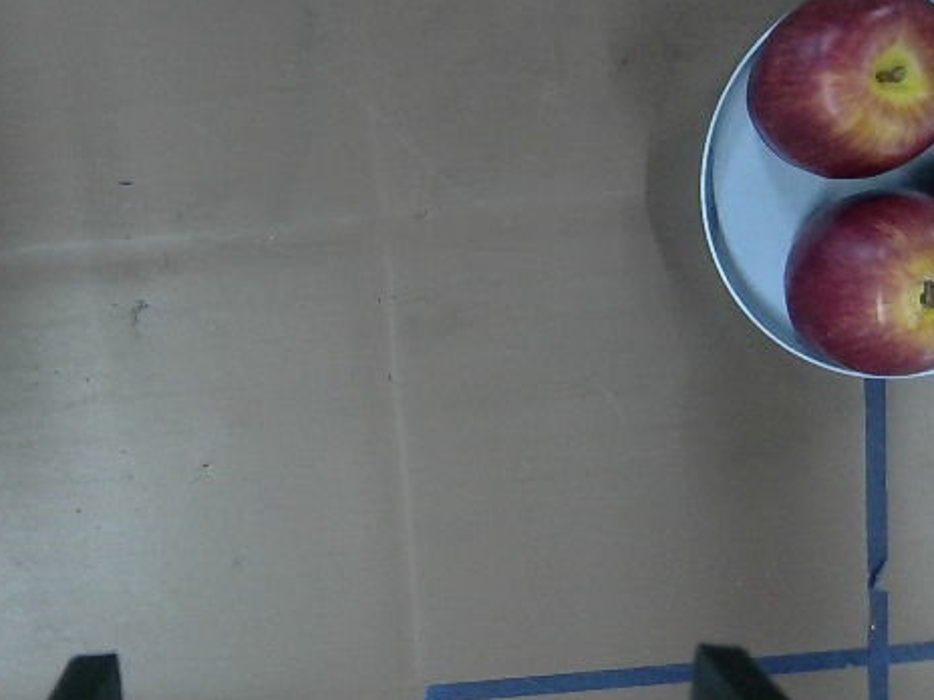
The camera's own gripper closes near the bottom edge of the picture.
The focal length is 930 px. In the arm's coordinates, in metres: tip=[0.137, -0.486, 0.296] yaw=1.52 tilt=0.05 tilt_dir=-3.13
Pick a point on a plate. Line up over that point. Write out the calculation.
Plate: at (755, 196)
Where the gripper would land: (364, 424)
Offset right in the image ~ 0.184 m
Offset up in the image ~ 0.106 m
Image right, in the arm's axes = (cos(yaw), sin(yaw)) = (cos(1.52), sin(1.52)) = (0.051, 0.999)
Image up, in the arm's axes = (-sin(yaw), cos(yaw)) = (-0.999, 0.051)
Move = offset right * image right + offset up * image up = 0.184 * (0.051, 0.999) + 0.106 * (-0.999, 0.051) = (-0.097, 0.189) m
New position = tip + move = (0.137, -0.486) + (-0.097, 0.189) = (0.040, -0.297) m
Length of the move = sqrt((-0.097)**2 + 0.189**2) = 0.212 m
Lined up before moving (within 0.02 m)? 0.212 >= 0.02, so no
